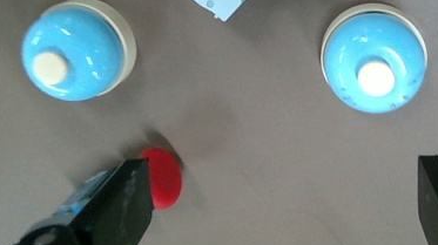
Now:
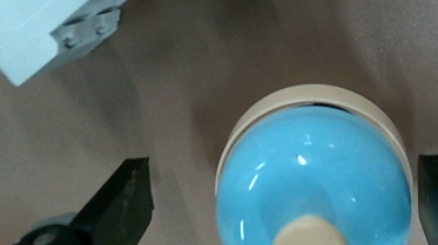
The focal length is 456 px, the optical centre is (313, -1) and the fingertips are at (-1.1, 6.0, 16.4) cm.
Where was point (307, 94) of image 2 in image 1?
[363, 8]
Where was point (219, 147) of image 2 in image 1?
[319, 45]
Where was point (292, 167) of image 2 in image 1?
[361, 42]
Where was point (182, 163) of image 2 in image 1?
[300, 57]
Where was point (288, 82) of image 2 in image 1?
[351, 4]
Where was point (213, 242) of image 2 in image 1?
[325, 94]
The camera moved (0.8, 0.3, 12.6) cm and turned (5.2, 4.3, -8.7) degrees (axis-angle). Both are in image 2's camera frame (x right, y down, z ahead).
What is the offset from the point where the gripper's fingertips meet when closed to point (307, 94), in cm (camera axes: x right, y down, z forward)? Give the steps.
In image 1: (363, 8)
Lens distortion: small
Without the rotation = (363, 8) rotated by (-5.2, -4.3, 8.7) degrees = (324, 54)
Parallax in y = 54 − 94 = -40 px
Pixels from centre = 54 − (-1) = 55 px
Depth = (focal length × move down − pixels from centre × move ahead) / parallax = (456 × 0.3 − 55 × 12.6) / (-40) = (136.8 − 693) / (-40) = -556.2 / (-40) = 13.9 cm
Right of the camera = (x − centre x) × depth / focal length = (307 − 313) × 13.9 / 456 = -0.2 cm
Down from the camera = (y − centre y) × depth / focal length = (94 − (-1)) × 13.9 / 456 = 2.9 cm
From the fingertips = (right, down, depth) − fingertips = (-0.2, 2.9, 13.9) − (-1.1, 6.0, 16.4) = (0.9, -3.1, -2.5) cm
Between the fingers? no
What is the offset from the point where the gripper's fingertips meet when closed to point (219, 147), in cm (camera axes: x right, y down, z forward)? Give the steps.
In image 1: (319, 45)
Lens distortion: small
Without the rotation = (319, 45) rotated by (-5.2, -4.3, 8.7) degrees = (274, 85)
Parallax in y = 85 − 147 = -62 px
Pixels from centre = 85 − (-1) = 86 px
Depth = (focal length × move down − pixels from centre × move ahead) / parallax = (456 × 0.3 − 86 × 12.6) / (-62) = (136.8 − 1083.6) / (-62) = -946.8 / (-62) = 15.3 cm
Right of the camera = (x − centre x) × depth / focal length = (219 − 313) × 15.3 / 456 = -3.2 cm
Down from the camera = (y − centre y) × depth / focal length = (147 − (-1)) × 15.3 / 456 = 5.0 cm
From the fingertips = (right, down, depth) − fingertips = (-3.2, 5.0, 15.3) − (-1.1, 6.0, 16.4) = (-2.1, -1.0, -1.1) cm
Between the fingers? maybe
